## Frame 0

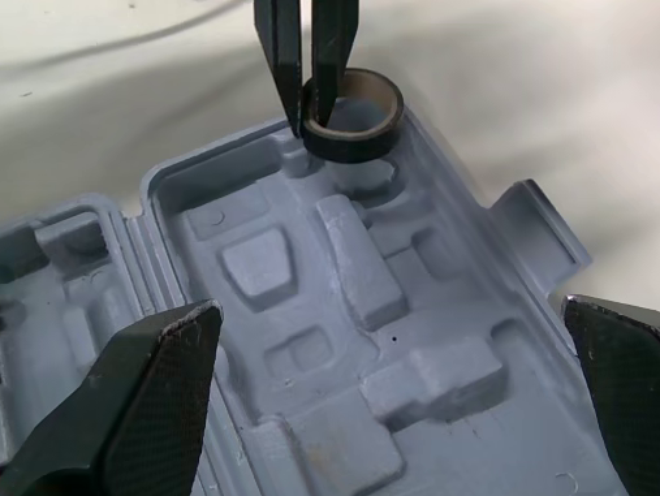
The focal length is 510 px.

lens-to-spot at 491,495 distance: 6.4 in
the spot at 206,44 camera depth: 10.8 in
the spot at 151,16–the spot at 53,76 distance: 2.4 in
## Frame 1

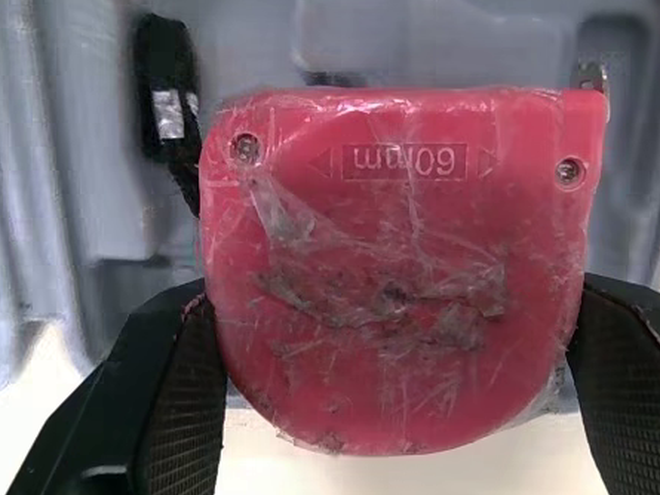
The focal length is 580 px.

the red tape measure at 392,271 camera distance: 3.2 in
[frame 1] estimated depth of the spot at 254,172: 3.0 in
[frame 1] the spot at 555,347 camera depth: 3.3 in
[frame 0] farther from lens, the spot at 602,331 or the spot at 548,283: the spot at 548,283
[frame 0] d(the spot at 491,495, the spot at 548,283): 3.0 in
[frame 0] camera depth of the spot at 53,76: 10.7 in
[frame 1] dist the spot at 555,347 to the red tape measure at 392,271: 1.1 in
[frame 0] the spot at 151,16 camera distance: 11.4 in
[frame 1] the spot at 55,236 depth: 4.2 in
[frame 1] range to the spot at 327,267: 3.2 in
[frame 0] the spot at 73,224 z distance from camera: 8.1 in
